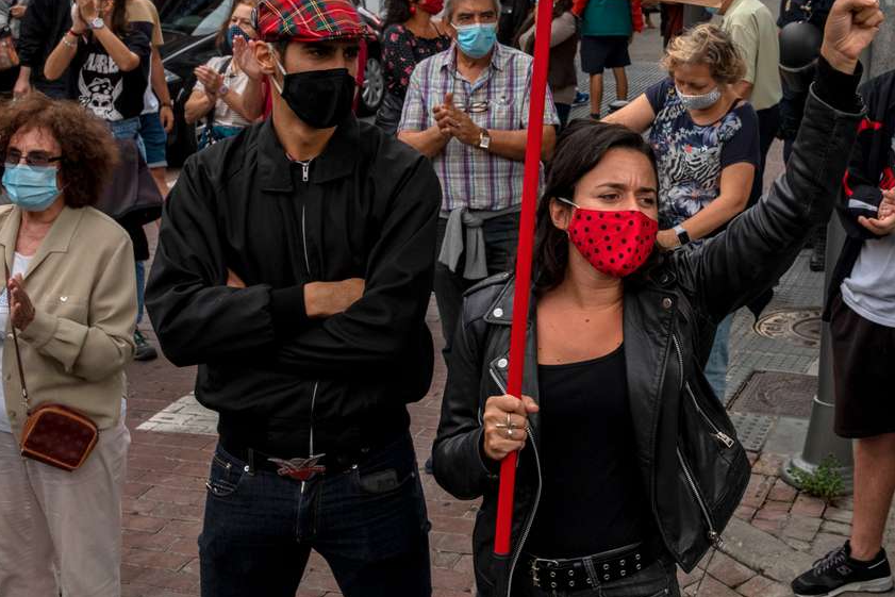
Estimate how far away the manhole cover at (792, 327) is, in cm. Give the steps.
Edges: (753, 326), (821, 331)
Actual size ≈ 35.7 cm
Apparent size = √((821 − 753)² + (331 − 326)²) = 68 px
Focal length ≈ 1490 px
Distance from the camera = focal length × actual size ÷ apparent size = 1490 × 35.7 ÷ 68 = 782.3 cm
